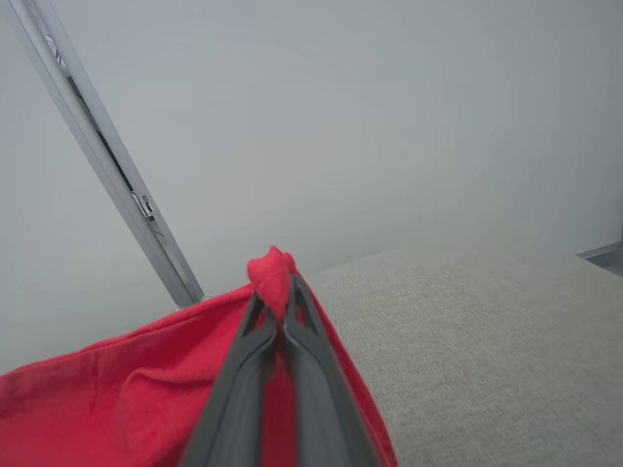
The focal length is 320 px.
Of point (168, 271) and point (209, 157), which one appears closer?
point (209, 157)

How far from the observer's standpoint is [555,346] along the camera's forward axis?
0.241 metres

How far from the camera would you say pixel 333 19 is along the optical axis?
53.4cm

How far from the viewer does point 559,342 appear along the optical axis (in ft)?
0.799

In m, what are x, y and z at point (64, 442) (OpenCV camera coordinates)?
(-0.106, 0.090, 0.123)

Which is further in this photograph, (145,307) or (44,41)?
(145,307)

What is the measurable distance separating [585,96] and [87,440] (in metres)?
0.857

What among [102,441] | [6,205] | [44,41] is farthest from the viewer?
[6,205]

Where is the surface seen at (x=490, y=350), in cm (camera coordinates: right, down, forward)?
(13.0, 8.6, 24.9)

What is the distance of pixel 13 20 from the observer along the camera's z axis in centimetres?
45.2

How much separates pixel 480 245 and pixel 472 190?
13.08 inches

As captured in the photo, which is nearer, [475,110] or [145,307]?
[475,110]

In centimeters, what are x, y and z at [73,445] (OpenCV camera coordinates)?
(-10.0, 9.0, 12.1)

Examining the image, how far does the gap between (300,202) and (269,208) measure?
2.57 inches

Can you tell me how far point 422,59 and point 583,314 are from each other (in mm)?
480

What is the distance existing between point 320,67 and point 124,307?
658mm

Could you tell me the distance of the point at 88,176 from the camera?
572 mm

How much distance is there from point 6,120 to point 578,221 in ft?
3.812

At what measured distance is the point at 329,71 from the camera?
0.565 meters

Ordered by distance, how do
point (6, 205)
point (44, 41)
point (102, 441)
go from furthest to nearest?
point (6, 205)
point (44, 41)
point (102, 441)

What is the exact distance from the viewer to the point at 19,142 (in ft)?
1.731

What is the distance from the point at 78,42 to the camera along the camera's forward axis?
493mm

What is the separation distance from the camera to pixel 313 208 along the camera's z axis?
2.185 feet
